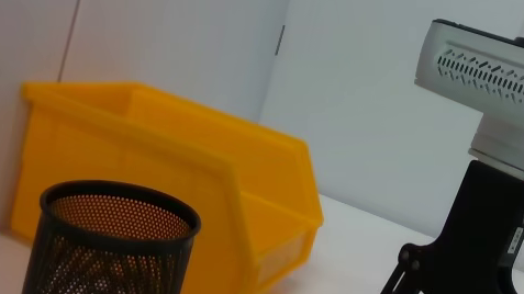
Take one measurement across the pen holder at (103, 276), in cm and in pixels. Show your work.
Actual size: about 7.6 cm
Edges: (31, 253), (181, 285)
Size in pixels = sqrt((181 - 31)^2 + (285 - 253)^2) = 153 px
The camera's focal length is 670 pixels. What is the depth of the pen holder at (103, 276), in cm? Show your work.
Distance = focal length * actual size / size in pixels = 670 * 7.6 / 153 = 33.3 cm
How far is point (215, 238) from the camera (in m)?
0.458
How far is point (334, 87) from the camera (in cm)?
90.2
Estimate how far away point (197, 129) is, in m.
0.605
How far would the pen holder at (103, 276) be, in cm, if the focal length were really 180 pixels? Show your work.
Distance = focal length * actual size / size in pixels = 180 * 7.6 / 153 = 8.9 cm
